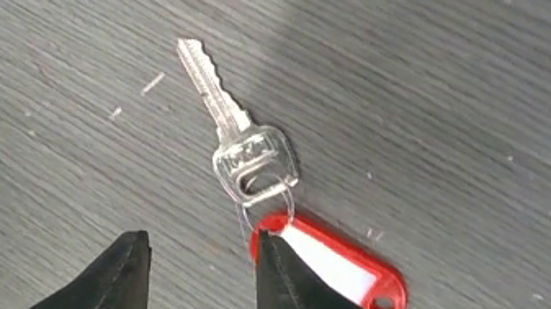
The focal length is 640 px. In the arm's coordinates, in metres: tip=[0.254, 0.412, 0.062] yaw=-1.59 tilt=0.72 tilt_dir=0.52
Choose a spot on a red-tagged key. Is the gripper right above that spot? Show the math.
Red-tagged key: pixel (255, 164)
Spot straight below the gripper: (267, 191)
Offset right in the picture ≈ -0.004 m
Offset up in the picture ≈ 0.008 m
Picture right, in the arm's axes = (cos(yaw), sin(yaw)) = (cos(-1.59), sin(-1.59)) = (-0.019, -1.000)
Picture up, in the arm's axes = (-sin(yaw), cos(yaw)) = (1.000, -0.019)
Move = offset right × picture right + offset up × picture up = -0.004 × (-0.019, -1.000) + 0.008 × (1.000, -0.019) = (0.008, 0.004) m
Goal = tip + move = (0.254, 0.412) + (0.008, 0.004) = (0.262, 0.416) m
Distance to move = √(0.008² + 0.004²) = 0.009 m
Lined up (within 0.02 m)? 0.009 < 0.02, so yes
